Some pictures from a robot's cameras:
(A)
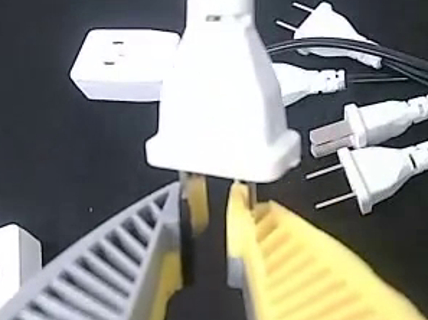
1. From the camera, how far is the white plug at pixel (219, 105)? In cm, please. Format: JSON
{"value_cm": 10.1}
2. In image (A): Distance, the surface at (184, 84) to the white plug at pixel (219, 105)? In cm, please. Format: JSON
{"value_cm": 0.7}
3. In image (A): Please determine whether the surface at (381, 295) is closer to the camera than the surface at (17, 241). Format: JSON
{"value": true}
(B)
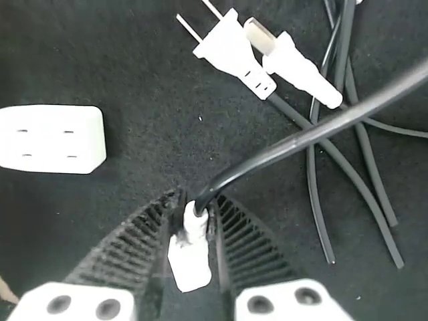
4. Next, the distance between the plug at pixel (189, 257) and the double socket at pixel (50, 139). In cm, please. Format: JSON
{"value_cm": 8.2}
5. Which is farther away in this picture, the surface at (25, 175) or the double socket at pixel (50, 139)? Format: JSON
{"value": "surface at (25, 175)"}
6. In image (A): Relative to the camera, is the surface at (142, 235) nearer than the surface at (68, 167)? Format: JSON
{"value": true}
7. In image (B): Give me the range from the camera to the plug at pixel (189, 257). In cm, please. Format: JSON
{"value_cm": 13.0}
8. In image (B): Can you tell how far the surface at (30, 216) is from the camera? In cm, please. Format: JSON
{"value_cm": 17.5}
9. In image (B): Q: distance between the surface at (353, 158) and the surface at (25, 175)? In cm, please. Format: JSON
{"value_cm": 17.2}
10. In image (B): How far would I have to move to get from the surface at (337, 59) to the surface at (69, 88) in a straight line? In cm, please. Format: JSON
{"value_cm": 12.4}
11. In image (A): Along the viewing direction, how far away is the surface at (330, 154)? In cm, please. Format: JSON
{"value_cm": 25.4}
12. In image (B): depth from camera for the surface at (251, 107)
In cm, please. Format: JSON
{"value_cm": 14.6}
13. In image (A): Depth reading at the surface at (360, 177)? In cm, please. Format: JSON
{"value_cm": 23.4}
